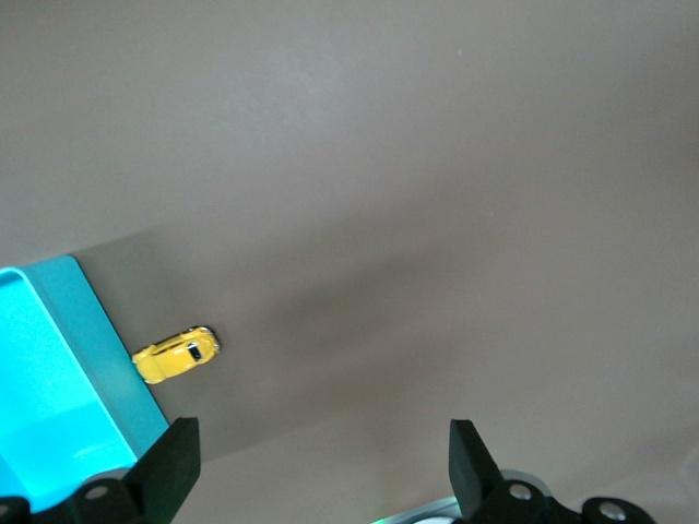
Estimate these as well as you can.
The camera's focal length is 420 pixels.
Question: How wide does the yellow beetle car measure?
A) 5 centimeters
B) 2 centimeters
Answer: A

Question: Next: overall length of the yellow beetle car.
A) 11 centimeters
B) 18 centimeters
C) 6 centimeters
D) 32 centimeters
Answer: A

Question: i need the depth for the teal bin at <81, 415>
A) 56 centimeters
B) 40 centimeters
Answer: A

